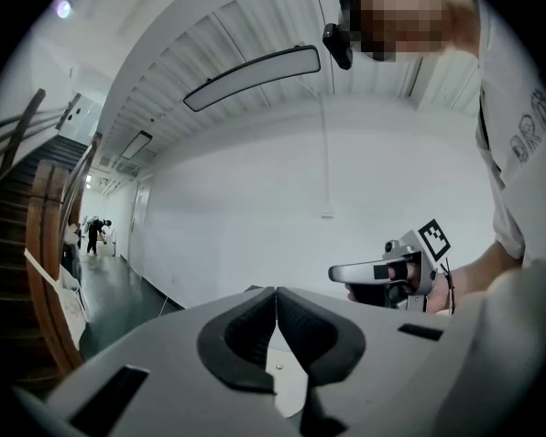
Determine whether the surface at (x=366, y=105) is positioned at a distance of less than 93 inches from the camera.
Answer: yes
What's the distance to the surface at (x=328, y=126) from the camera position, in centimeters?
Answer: 108.1 centimeters
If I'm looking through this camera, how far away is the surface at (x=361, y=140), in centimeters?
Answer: 96.3 centimeters
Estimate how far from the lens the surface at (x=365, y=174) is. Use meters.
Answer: 0.923 meters
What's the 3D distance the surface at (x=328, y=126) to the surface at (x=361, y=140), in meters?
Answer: 0.321 meters
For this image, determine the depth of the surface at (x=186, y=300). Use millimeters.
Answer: 1381 millimeters
